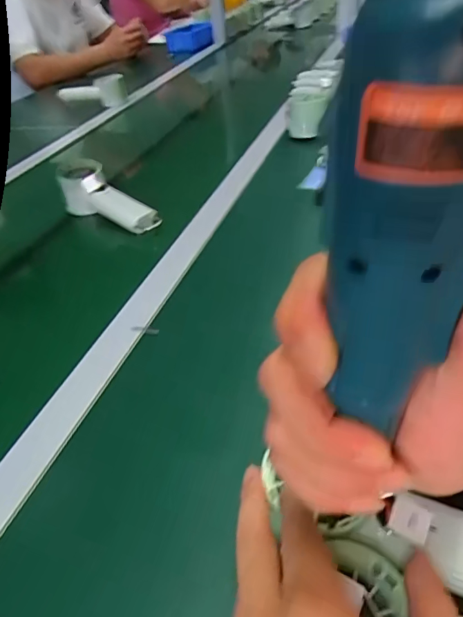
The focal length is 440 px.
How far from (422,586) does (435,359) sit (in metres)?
0.13

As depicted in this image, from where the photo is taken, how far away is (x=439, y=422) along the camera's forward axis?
15.2 centimetres

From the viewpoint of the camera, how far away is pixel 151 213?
0.60 meters

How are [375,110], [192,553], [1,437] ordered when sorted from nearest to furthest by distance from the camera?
[375,110] < [192,553] < [1,437]

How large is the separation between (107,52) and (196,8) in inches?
25.56

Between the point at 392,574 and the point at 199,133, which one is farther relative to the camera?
the point at 199,133

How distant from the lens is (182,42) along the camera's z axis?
1.42 m

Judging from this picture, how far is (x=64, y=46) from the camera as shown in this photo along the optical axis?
1.55m

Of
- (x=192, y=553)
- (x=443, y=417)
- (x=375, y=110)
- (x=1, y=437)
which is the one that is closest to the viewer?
(x=375, y=110)

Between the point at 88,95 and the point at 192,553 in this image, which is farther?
the point at 88,95

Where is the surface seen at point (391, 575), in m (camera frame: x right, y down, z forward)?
(0.077, 0.128, 0.210)

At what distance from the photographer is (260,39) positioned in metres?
1.69

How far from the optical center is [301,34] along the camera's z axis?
1.60 m

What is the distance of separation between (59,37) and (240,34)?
0.64m

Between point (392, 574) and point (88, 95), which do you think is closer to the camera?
point (392, 574)

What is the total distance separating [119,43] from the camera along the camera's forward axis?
4.529 feet

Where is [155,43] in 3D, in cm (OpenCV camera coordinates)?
(-27.3, -95.8, 158.1)

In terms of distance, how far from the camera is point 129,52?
1407 mm

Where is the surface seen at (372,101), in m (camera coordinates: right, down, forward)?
(0.028, -0.041, 0.088)

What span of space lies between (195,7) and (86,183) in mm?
1587

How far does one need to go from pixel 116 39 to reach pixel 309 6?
2.391 feet

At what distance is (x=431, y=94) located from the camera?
0.271 feet

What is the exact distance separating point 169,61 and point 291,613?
1.64m
